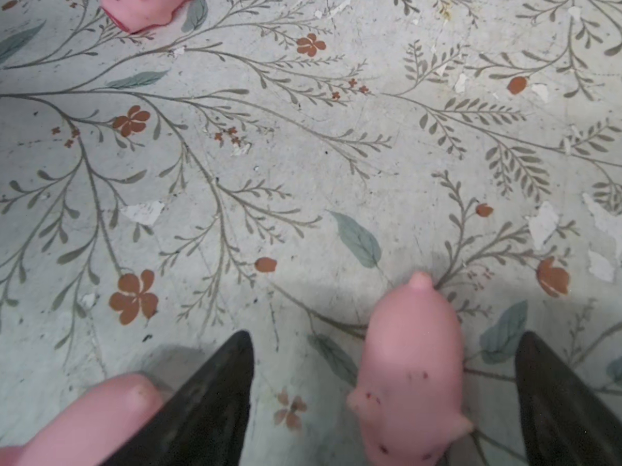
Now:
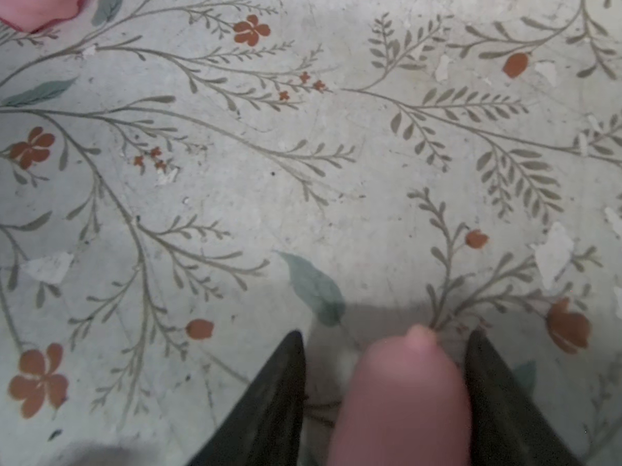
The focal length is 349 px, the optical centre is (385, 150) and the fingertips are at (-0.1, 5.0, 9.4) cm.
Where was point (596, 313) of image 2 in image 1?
[574, 269]
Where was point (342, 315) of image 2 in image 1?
[379, 260]
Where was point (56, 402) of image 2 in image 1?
[148, 314]
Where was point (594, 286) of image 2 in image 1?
[573, 249]
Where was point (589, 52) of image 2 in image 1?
[573, 79]
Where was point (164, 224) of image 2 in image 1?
[238, 185]
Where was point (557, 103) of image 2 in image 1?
[548, 114]
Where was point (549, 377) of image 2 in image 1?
[538, 313]
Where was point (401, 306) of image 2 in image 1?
[425, 256]
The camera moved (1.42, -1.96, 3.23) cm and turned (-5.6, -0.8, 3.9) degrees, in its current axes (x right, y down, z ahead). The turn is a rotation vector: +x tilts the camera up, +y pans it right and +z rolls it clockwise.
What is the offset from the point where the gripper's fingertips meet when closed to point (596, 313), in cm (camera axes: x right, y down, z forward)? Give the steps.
Same point in image 1: (574, 269)
Lens distortion: small
Without the rotation = (574, 269) rotated by (5.6, 0.8, -3.9) degrees = (582, 220)
Shift in y = 220 − 313 = -93 px
Pixels from centre = 220 − 150 = 70 px
Depth = (focal length × move down − pixels from centre × move ahead) / shift = (349 × (-1.96) − 70 × 3.23) / (-93) = (-684.04 − 226.1) / (-93) = -910.14 / (-93) = 9.8 cm
Right of the camera ≈ 5.9 cm
Down from the camera ≈ 4.3 cm
Offset = (right, down, depth) − fingertips = (5.9, 4.3, 9.8) − (-0.1, 5.0, 9.4) = (6.0, -0.7, 0.4) cm
Would closing now pinch that exact spot? no
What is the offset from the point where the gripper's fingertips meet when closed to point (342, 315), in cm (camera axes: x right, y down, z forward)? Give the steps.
Same point in image 1: (379, 260)
Lens distortion: small
Without the rotation = (379, 260) rotated by (5.6, 0.8, -3.9) degrees = (390, 224)
Shift in y = 224 − 315 = -91 px
Pixels from centre = 224 − 150 = 74 px
Depth = (focal length × move down − pixels from centre × move ahead) / shift = (349 × (-1.96) − 74 × 3.23) / (-91) = (-684.04 − 239.02) / (-91) = -923.06 / (-91) = 10.1 cm
Right of the camera ≈ -1.2 cm
Down from the camera ≈ 4.5 cm
Offset = (right, down, depth) − fingertips = (-1.2, 4.5, 10.1) − (-0.1, 5.0, 9.4) = (-1.1, -0.5, 0.7) cm
Would closing now pinch that exact spot? maybe
